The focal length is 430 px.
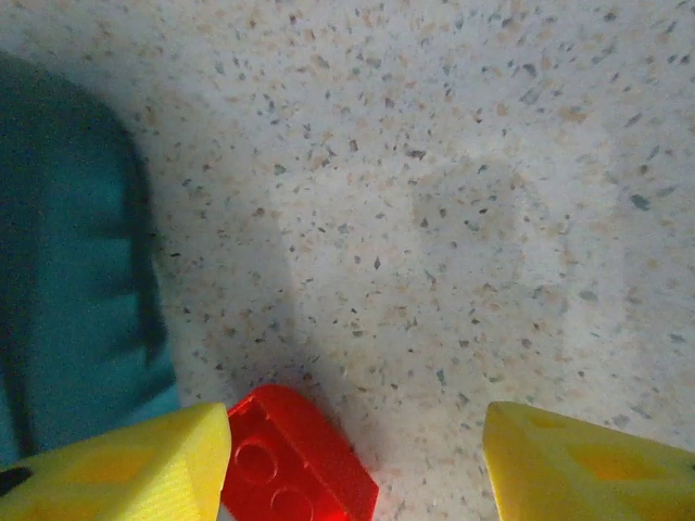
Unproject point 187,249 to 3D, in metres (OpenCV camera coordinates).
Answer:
(-0.053, -0.005, 0.138)

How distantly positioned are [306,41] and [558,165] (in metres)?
0.077

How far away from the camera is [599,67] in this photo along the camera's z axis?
10.4 cm

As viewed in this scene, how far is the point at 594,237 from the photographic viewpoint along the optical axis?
0.109 meters

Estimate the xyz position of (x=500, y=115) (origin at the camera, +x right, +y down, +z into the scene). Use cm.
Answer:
(4.0, -3.9, 11.1)

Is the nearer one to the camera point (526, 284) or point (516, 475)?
point (516, 475)

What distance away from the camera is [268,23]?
12.3cm

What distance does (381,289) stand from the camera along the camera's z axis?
124mm

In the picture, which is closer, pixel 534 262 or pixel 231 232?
pixel 534 262

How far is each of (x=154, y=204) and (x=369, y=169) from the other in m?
0.072

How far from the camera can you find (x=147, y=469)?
0.063m

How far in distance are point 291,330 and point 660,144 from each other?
111 millimetres

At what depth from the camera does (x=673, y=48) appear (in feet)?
0.328

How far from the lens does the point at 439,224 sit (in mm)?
118

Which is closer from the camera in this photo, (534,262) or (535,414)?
(535,414)

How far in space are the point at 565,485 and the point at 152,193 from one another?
135 millimetres

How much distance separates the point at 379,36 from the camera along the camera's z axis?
0.379ft

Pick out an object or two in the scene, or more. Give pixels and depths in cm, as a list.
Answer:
- teal tray (65, 305): 9.3 cm
- red lego (299, 460): 11.3 cm
